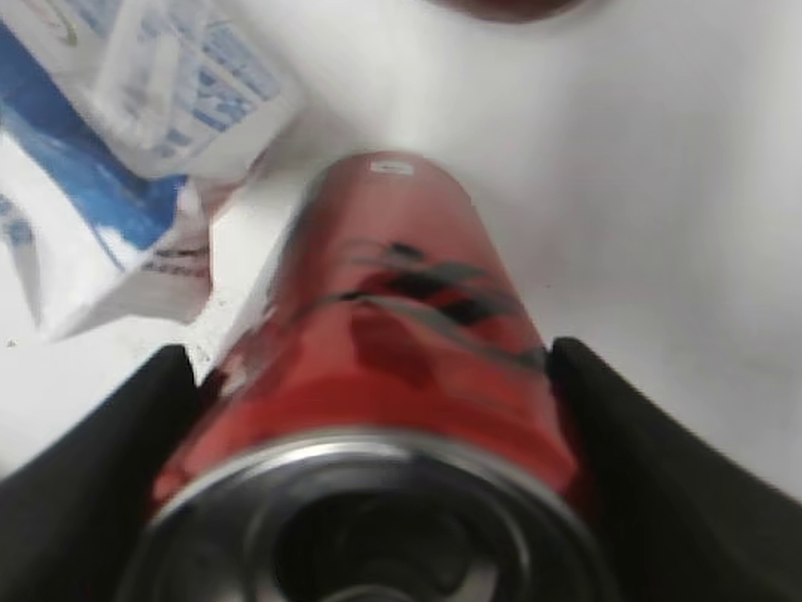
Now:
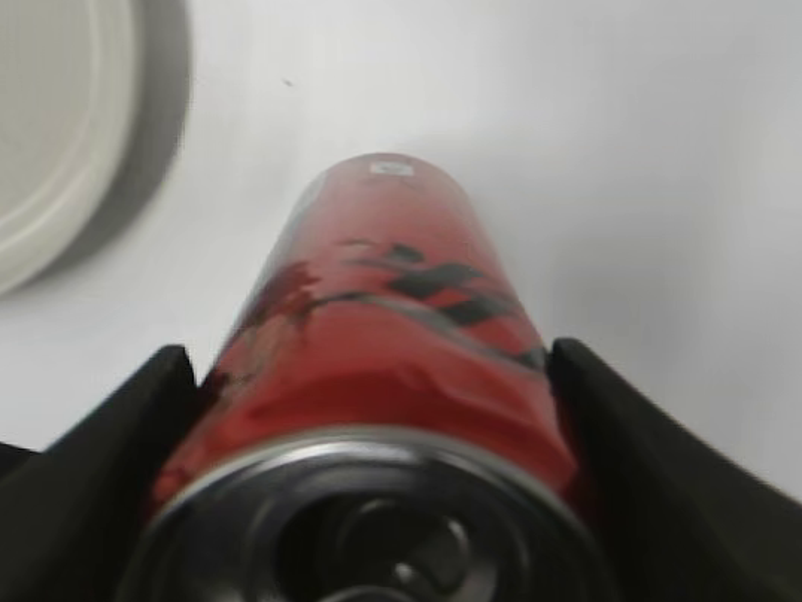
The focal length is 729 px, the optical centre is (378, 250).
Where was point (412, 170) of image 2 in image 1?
moved
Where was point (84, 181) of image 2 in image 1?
out of view
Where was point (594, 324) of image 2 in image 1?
out of view
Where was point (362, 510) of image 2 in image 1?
moved
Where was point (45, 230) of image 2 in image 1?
out of view
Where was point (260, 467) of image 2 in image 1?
moved
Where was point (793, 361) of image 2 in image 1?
out of view
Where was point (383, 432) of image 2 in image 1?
moved
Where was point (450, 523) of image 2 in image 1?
moved
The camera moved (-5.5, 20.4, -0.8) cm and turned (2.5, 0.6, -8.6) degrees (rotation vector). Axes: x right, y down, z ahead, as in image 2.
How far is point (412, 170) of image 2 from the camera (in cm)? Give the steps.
In image 1: it moved, so can't triangulate
Estimated depth ≈ 18.4 cm
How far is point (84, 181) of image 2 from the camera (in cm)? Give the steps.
In image 1: out of view, so can't triangulate
Estimated depth ≈ 25.6 cm
